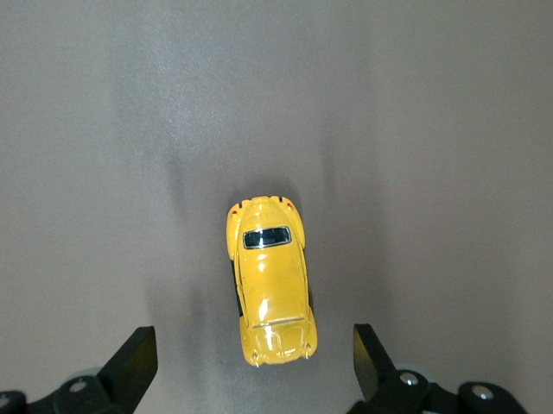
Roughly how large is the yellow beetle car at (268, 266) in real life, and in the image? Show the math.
Actual size ≈ 10.4 cm
Endpoints: (260, 197), (281, 363)
Size in pixels = sqrt((281 - 260)^2 + (363 - 197)^2) = 167 px
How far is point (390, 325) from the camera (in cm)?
23.5
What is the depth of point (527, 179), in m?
0.234
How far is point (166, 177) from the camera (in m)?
0.206
